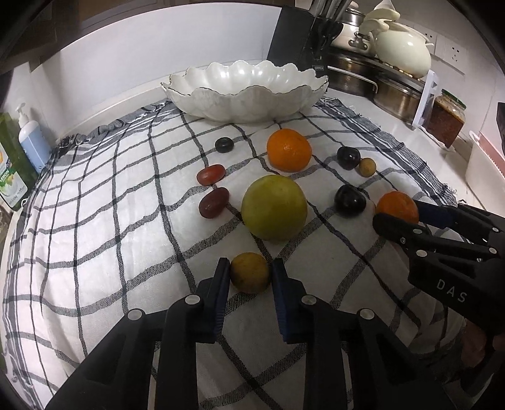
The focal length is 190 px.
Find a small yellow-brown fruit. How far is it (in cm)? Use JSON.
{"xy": [249, 272], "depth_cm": 11.0}
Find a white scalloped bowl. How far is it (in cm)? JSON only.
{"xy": [246, 91], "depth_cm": 18.4}
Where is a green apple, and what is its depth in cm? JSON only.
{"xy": [273, 211], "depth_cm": 12.1}
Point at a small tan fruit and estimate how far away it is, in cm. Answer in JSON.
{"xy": [366, 166], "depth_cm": 18.5}
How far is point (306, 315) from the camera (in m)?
0.068
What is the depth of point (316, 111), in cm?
30.4
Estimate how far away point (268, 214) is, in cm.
12.1
